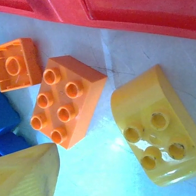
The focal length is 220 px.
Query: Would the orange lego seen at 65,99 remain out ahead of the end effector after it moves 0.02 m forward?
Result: yes
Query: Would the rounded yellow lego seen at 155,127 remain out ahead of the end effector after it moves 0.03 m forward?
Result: no
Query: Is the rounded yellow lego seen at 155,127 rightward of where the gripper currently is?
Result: yes
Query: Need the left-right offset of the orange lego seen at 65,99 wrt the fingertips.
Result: Seen from the wrist camera, the orange lego seen at 65,99 is offset from the fingertips by 3.7 cm left.
